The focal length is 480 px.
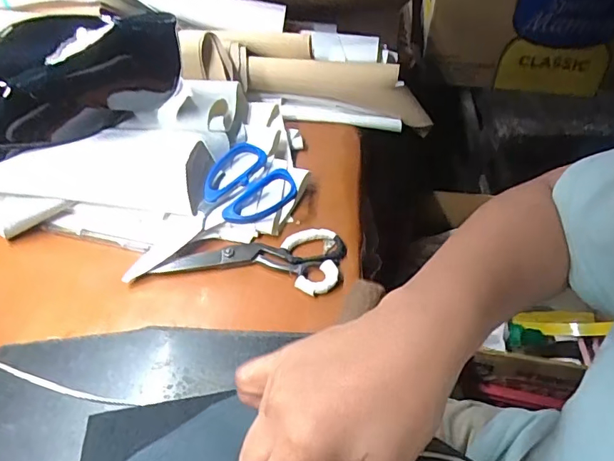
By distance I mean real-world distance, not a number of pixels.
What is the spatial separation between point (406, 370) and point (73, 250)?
14.40 inches

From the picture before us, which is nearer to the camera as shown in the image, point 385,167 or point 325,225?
point 325,225

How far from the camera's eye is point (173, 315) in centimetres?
42.2

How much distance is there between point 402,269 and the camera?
0.769m

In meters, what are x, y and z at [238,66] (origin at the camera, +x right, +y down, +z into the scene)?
(-0.080, -0.192, 0.564)

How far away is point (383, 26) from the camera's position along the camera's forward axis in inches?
32.50

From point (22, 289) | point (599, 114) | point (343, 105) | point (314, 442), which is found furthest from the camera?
point (599, 114)

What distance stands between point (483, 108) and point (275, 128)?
0.645m

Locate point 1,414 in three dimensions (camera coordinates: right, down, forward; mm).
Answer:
(-216, 129, 340)

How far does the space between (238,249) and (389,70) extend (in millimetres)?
275

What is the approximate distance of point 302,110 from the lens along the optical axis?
59.8 cm

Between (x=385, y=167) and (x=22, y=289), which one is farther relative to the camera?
(x=385, y=167)

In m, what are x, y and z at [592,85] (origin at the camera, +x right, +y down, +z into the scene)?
(0.587, -0.297, 0.992)

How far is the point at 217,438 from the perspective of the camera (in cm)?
31.8

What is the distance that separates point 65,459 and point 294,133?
15.34 inches

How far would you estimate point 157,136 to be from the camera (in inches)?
19.02

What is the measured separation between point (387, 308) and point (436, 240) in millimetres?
618

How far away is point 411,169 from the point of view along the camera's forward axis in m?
1.227

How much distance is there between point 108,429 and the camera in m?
0.328

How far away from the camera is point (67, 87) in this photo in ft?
1.413

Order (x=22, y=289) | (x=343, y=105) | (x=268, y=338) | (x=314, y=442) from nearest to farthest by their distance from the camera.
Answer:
(x=314, y=442) → (x=268, y=338) → (x=22, y=289) → (x=343, y=105)

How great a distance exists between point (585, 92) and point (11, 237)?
1.062 m

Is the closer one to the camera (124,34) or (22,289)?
(124,34)
